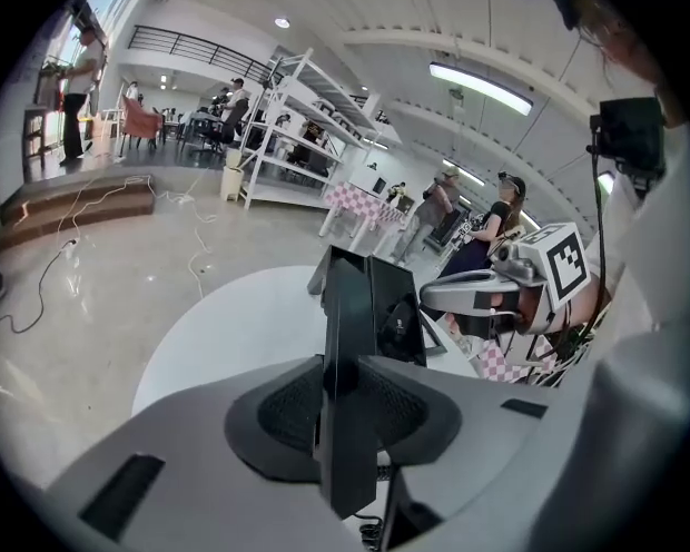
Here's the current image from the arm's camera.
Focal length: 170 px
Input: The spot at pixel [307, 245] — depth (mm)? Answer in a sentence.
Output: From the viewpoint of this photo, the spot at pixel [307, 245] is 1864 millimeters away.
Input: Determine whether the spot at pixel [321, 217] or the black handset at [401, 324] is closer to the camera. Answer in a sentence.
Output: For the spot at pixel [321, 217] versus the black handset at [401, 324], closer to the camera is the black handset at [401, 324].
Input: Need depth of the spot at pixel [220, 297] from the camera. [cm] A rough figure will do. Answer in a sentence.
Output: The range from the camera to the spot at pixel [220, 297] is 17 centimeters.
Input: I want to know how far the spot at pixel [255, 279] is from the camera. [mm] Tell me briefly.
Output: The spot at pixel [255, 279] sits 216 millimeters from the camera.
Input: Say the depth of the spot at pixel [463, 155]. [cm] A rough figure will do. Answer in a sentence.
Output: In this image, the depth of the spot at pixel [463, 155] is roughly 326 centimeters.
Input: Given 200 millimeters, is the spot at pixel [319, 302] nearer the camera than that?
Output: no
